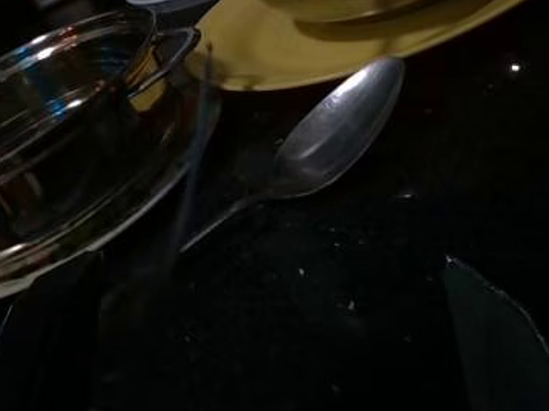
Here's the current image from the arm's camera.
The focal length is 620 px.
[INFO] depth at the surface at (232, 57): 33.3 cm
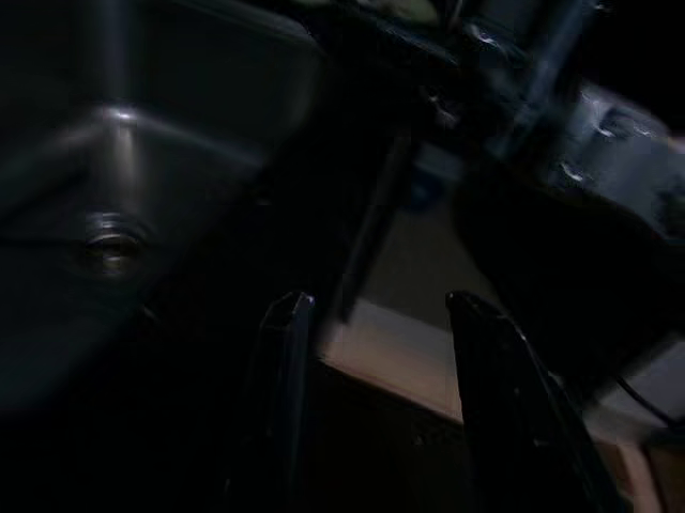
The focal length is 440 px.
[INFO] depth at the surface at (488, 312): 9.2 cm
